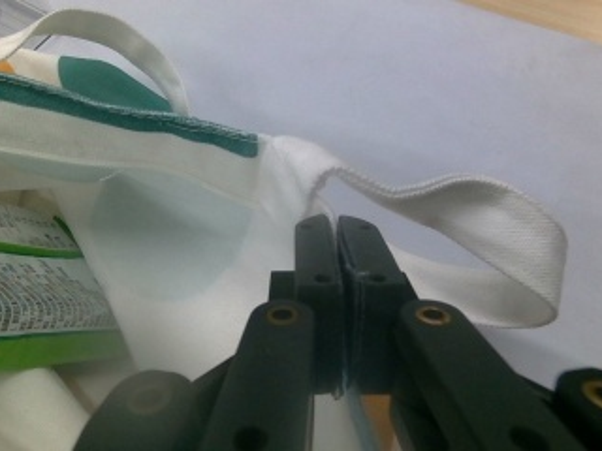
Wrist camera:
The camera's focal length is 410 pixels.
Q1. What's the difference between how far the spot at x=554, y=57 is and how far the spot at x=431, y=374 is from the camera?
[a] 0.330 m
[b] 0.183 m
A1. [b]

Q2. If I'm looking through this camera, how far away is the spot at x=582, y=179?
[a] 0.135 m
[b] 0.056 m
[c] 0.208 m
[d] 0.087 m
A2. [c]

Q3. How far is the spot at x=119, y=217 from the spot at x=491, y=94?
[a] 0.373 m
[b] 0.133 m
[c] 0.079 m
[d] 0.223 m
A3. [d]

